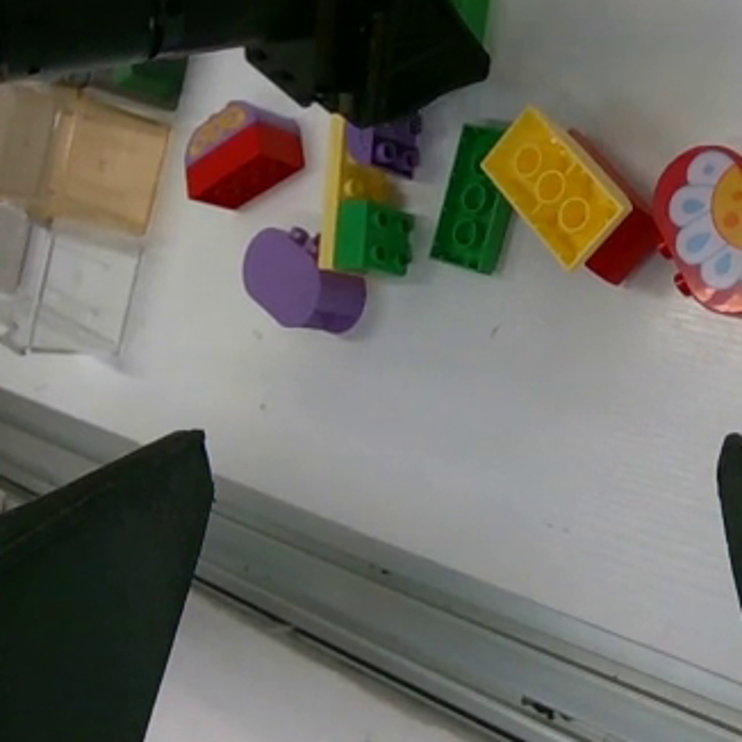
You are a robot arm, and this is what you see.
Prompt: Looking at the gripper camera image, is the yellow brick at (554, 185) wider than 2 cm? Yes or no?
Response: Yes

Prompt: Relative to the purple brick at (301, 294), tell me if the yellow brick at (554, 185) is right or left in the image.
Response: right

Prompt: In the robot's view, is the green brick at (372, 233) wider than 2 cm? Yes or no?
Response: Yes

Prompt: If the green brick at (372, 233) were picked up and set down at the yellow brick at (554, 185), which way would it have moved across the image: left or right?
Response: right

